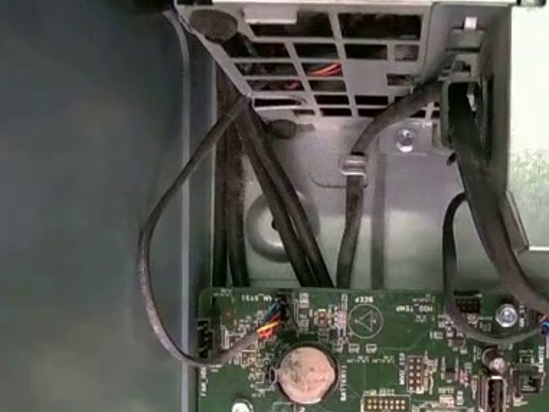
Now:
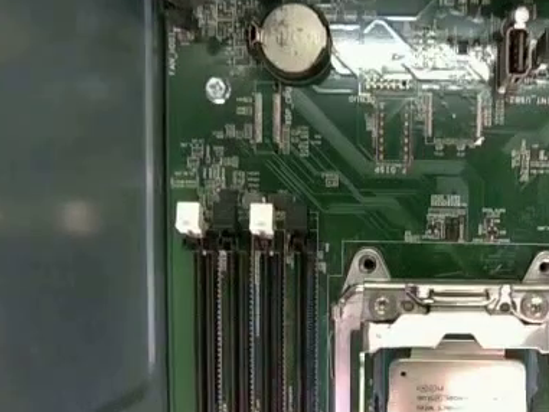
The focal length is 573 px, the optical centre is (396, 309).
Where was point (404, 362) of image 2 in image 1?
out of view
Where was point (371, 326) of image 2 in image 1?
out of view
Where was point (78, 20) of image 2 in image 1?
out of view
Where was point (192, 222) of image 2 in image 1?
out of view
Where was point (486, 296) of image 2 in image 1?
out of view
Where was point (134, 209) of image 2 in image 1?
out of view
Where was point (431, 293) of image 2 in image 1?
out of view
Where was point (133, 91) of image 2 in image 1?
out of view
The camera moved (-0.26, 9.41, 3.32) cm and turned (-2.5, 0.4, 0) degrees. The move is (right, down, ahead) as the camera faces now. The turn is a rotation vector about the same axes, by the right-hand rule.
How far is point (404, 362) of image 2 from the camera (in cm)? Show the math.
Match in image 1: out of view, so can't triangulate
Depth ≈ 17.2 cm
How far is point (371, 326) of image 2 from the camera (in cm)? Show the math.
Match in image 1: out of view, so can't triangulate
Depth ≈ 17.3 cm
